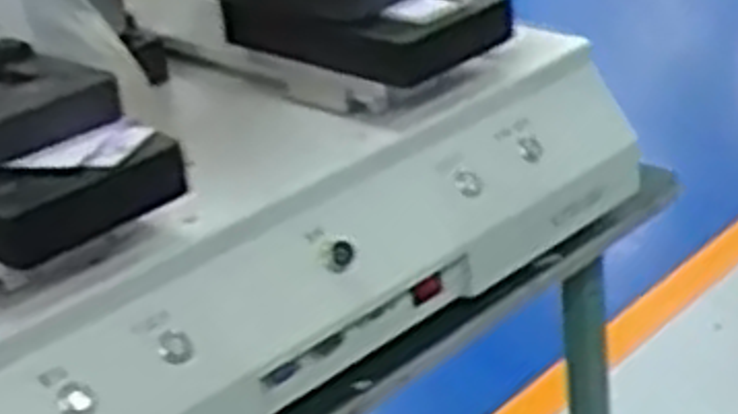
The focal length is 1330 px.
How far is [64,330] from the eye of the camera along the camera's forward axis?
0.775m

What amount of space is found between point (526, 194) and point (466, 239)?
0.066 metres

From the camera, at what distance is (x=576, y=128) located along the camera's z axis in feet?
3.290

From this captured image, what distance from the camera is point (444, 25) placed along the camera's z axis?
3.180ft

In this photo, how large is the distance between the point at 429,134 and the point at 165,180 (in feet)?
0.801

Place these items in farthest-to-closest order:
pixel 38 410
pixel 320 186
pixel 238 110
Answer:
1. pixel 238 110
2. pixel 320 186
3. pixel 38 410

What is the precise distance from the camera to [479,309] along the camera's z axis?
38.44 inches

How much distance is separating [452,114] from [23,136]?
0.323 meters

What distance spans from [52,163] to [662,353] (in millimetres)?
1527

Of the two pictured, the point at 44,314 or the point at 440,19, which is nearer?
the point at 44,314

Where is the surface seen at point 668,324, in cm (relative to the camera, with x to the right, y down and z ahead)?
(48.4, 18.9, 212.3)

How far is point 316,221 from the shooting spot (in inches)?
34.89

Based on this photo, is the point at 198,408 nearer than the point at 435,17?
Yes

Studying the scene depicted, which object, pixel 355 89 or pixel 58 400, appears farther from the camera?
pixel 355 89

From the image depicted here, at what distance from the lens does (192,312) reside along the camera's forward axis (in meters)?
0.828

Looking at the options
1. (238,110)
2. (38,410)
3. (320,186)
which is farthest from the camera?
(238,110)

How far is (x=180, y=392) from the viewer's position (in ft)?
2.622

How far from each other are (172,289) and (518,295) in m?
0.297

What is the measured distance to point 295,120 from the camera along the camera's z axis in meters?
0.965

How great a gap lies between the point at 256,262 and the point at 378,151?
0.126 meters

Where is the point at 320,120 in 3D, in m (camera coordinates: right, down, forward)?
(-0.034, -0.062, 0.960)

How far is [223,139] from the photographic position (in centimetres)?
95.3

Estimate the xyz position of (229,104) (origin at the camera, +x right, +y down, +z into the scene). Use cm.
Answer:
(-10.4, -7.7, 101.1)
